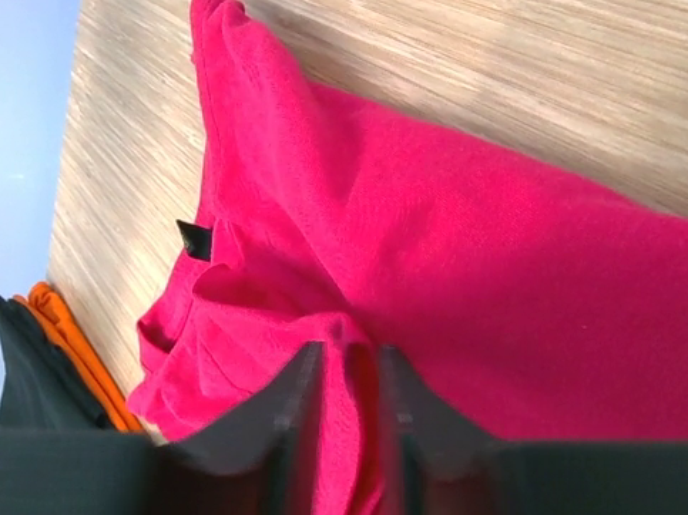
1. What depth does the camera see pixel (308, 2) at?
21.3 cm.
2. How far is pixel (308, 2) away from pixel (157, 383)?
18.6 cm.
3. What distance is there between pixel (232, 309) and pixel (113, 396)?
21.6 cm.
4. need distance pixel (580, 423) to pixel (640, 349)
2.3 cm.
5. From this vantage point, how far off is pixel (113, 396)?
35.5 cm.
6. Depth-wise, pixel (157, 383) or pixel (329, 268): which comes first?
Pixel (329, 268).
